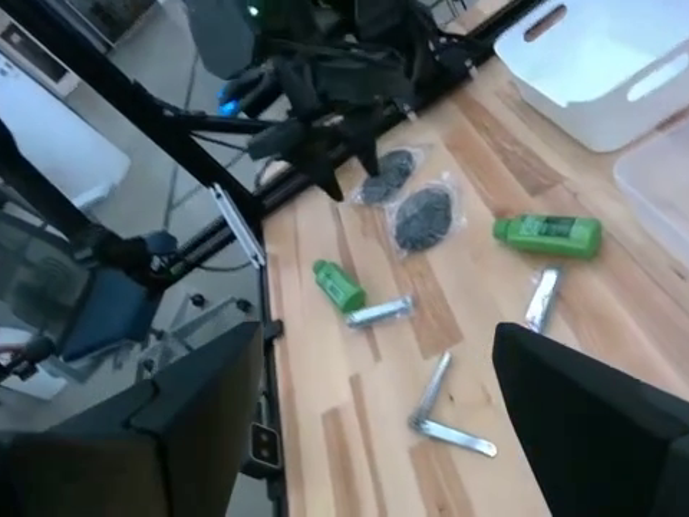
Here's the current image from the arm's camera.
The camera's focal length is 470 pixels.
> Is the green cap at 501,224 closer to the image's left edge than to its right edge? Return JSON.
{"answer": "no"}
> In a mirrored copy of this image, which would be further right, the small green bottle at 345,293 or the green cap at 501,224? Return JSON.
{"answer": "the small green bottle"}
